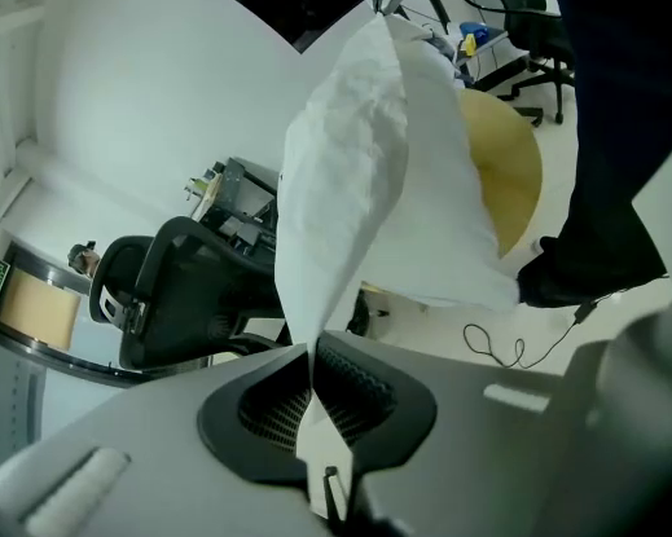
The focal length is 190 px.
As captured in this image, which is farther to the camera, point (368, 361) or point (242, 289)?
point (242, 289)

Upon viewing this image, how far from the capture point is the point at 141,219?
1324 mm

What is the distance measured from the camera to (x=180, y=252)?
1.299 feet

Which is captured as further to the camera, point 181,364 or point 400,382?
point 181,364

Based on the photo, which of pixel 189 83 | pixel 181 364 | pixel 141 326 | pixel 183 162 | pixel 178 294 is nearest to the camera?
pixel 141 326

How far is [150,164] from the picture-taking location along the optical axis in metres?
1.020

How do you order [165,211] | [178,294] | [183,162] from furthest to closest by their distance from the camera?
1. [165,211]
2. [183,162]
3. [178,294]

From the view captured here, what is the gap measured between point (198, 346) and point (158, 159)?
59.30 inches

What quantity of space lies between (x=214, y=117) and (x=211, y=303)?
119.9 centimetres

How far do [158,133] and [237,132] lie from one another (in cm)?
62.1

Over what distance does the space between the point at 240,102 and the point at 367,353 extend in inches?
56.27

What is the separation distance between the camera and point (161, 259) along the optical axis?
1.145 ft

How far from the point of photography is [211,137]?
100.3cm

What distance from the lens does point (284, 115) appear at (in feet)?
3.263

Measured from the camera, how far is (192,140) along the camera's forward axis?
38.33 inches

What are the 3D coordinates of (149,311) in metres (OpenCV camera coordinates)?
(-0.455, 0.126, 0.360)

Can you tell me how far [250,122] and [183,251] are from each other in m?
1.106

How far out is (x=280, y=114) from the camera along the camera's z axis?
0.982 m

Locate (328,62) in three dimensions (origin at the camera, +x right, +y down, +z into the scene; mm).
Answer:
(-1, -1146, 743)

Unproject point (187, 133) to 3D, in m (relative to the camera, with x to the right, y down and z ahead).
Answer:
(-1.025, -0.922, 0.919)

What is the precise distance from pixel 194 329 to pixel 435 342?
39.36 inches

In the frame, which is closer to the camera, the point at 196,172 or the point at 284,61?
the point at 284,61

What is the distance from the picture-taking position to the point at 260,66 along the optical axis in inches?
27.10
